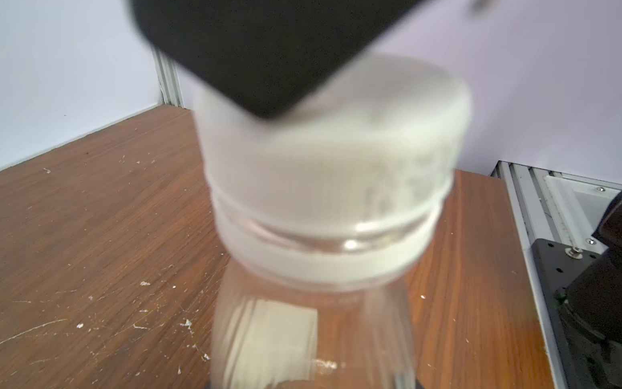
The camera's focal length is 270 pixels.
the depth at the spot at pixel <193, 351>?
A: 120 millimetres
B: 200 millimetres
C: 557 millimetres
D: 334 millimetres
B: 200 millimetres
the depth at the spot at pixel <165, 281>?
A: 488 millimetres
B: 66 millimetres
C: 129 millimetres
D: 251 millimetres
D: 251 millimetres
the depth at the spot at pixel <45, 379>?
A: 173 millimetres
B: 265 millimetres
A: 173 millimetres
the depth at the spot at pixel <548, 146>?
A: 463 millimetres
B: 229 millimetres
A: 463 millimetres
the depth at the spot at pixel <32, 333>?
A: 319 millimetres
B: 198 millimetres
B: 198 millimetres
the depth at the spot at pixel <187, 368>?
A: 189 millimetres
B: 336 millimetres
A: 189 millimetres
In this picture, how far from the camera is the spot at pixel <168, 281>?
A: 251 millimetres
B: 414 millimetres
C: 152 millimetres
A: 251 millimetres
